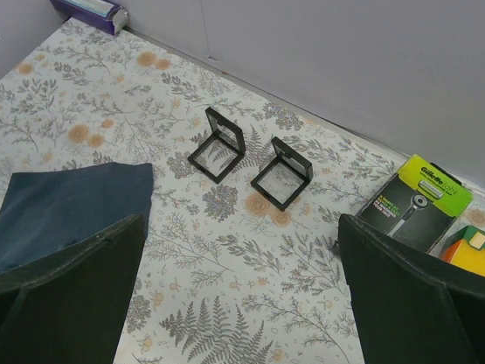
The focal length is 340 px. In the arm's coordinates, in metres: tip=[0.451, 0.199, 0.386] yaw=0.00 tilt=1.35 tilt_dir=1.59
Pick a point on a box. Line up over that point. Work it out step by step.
Box: at (422, 199)
Spot straight below the gripper: (262, 312)
Error right in the image ≈ 0.211 m
Error up in the image ≈ 0.127 m
Image right, in the arm's axes = (cos(yaw), sin(yaw)) = (cos(0.00), sin(0.00)) = (1.000, 0.000)
Image up, in the arm's axes = (-sin(yaw), cos(yaw)) = (0.000, 1.000)
Move = error right × image right + error up × image up = 0.211 × (1.000, 0.000) + 0.127 × (0.000, 1.000) = (0.211, 0.127) m
New position = tip + move = (0.451, 0.199) + (0.211, 0.127) = (0.662, 0.326) m
Length of the move = √(0.211² + 0.127²) = 0.246 m
Lined up to begin with (within 0.02 m)? 0.246 ≥ 0.02, so no
